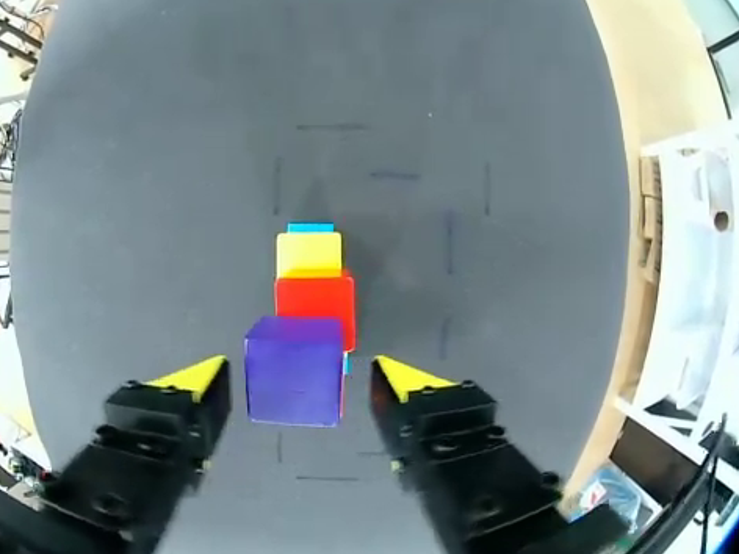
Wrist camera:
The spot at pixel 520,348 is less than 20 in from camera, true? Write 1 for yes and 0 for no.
1
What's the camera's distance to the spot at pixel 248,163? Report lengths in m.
0.224 m
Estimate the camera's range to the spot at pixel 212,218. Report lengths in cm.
22.7 cm
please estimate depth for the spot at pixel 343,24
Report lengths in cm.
21.5 cm
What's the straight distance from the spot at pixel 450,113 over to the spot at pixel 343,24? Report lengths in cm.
11.6 cm
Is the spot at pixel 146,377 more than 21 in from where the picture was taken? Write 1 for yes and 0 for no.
0
